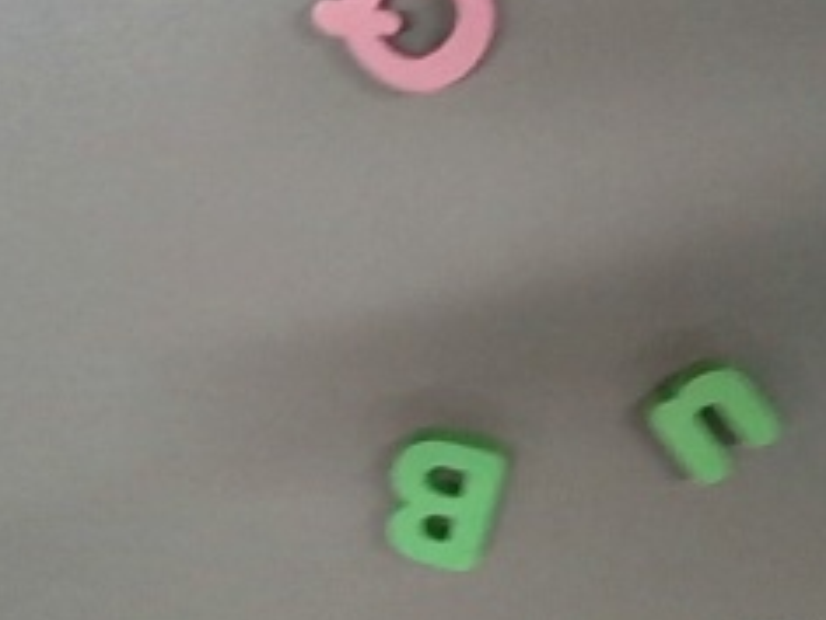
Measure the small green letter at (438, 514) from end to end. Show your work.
Real size ≈ 3.4 cm
Opposite edges: (426, 565), (459, 433)
Size in pixels = √((459 - 426)² + (565 - 433)²) = 136 px
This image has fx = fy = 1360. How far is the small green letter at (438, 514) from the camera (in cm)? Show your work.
Distance from the camera = focal length · real size / size in pixels = 1360 · 3.4 / 136 = 34.0 cm
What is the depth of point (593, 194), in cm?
31.3
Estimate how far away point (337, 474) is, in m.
0.325
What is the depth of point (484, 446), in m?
0.319
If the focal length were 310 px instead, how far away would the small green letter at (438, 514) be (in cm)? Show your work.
Distance from the camera = focal length · real size / size in pixels = 310 · 3.4 / 136 = 7.8 cm
